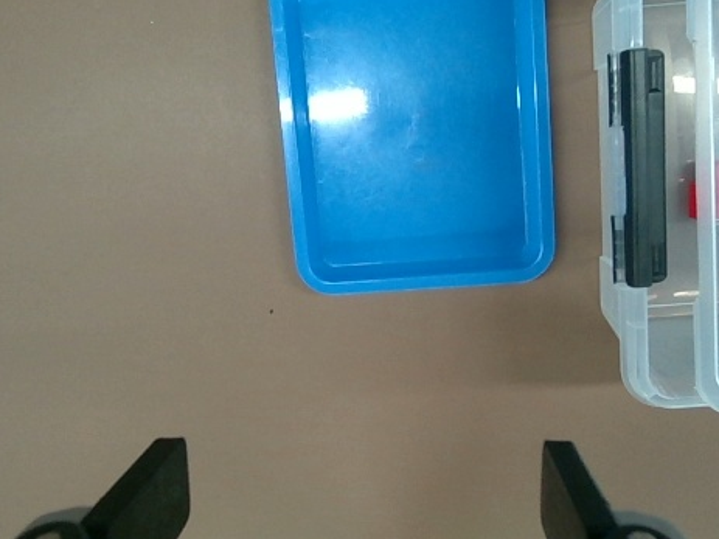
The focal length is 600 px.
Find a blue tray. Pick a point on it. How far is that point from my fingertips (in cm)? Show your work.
Where the fingertips would meet: pixel (364, 476), depth ~ 16.4 cm
Blue tray: pixel (409, 48), depth ~ 60.8 cm
Forward = object depth - fingertip depth = 60.8 - 16.4 = 44.4 cm
Right of the fingertips ~ 1.7 cm
Down from the fingertips ~ -26.5 cm
Total distance = sqrt(forward**2 + right**2 + down**2) = sqrt(44.4**2 + 1.7**2 + (-26.5)**2) = 51.7 cm
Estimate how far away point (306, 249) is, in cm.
62.6
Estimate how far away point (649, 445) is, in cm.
66.8
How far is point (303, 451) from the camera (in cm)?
68.5
